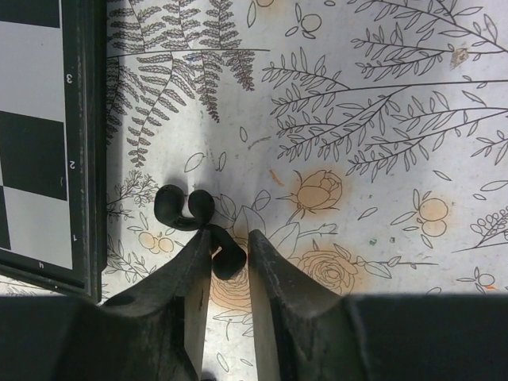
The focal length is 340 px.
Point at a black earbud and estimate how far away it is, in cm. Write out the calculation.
Pixel: (170, 198)
Endpoints: (154, 203), (213, 214)
Size in the image = √((213 - 154)² + (214 - 203)²) = 60 px
Physical size ≈ 2.6 cm
Depth = focal length · physical size / size in the image = 340 · 2.6 / 60 = 14.7 cm
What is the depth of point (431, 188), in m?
0.132
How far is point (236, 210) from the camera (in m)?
0.156
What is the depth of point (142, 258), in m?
0.178
